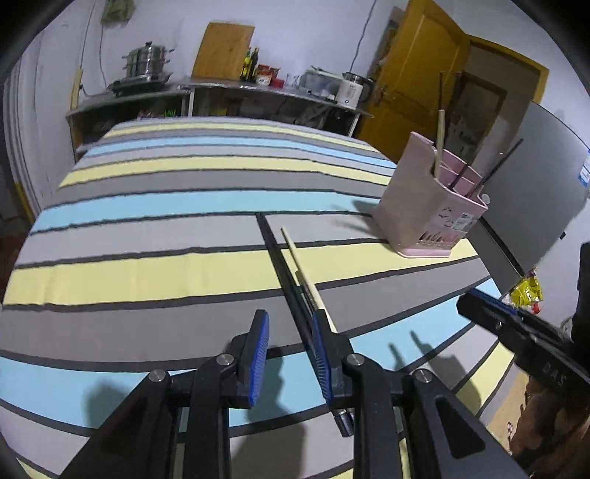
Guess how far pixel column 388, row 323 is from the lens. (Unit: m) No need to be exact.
~0.20 m.
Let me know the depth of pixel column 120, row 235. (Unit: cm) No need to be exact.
~18 cm.
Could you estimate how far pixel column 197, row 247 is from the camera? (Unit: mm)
~202 mm.
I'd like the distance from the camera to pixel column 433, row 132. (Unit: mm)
~1562 mm.
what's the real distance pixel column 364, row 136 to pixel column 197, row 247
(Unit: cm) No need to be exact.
~165 cm.
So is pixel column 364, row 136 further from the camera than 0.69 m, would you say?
Yes.
